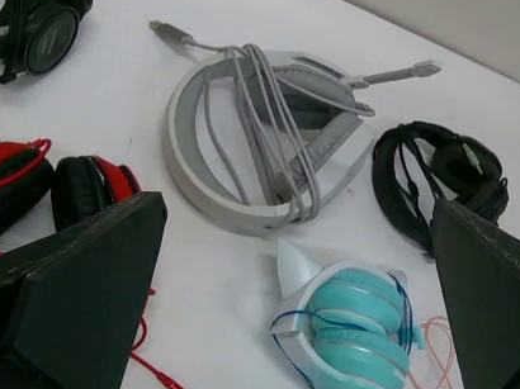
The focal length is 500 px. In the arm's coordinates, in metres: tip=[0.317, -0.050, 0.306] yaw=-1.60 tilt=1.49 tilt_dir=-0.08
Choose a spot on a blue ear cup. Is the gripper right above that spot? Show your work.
Blue ear cup: at (374, 364)
Going straight down, the gripper lands at: (86, 365)
Offset right in the image ~ 0.203 m
Offset up in the image ~ 0.012 m
Image right, in the arm's axes = (cos(yaw), sin(yaw)) = (cos(-1.60), sin(-1.60)) = (-0.029, -1.000)
Image up, in the arm's axes = (-sin(yaw), cos(yaw)) = (1.000, -0.029)
Move = offset right * image right + offset up * image up = 0.203 * (-0.029, -1.000) + 0.012 * (1.000, -0.029) = (0.006, -0.203) m
Target = tip + move = (0.317, -0.050) + (0.006, -0.203) = (0.323, -0.253) m
Distance to move = sqrt(0.006**2 + (-0.203)**2) = 0.203 m
Lined up (within 0.02 m)? 0.203 >= 0.02, so no
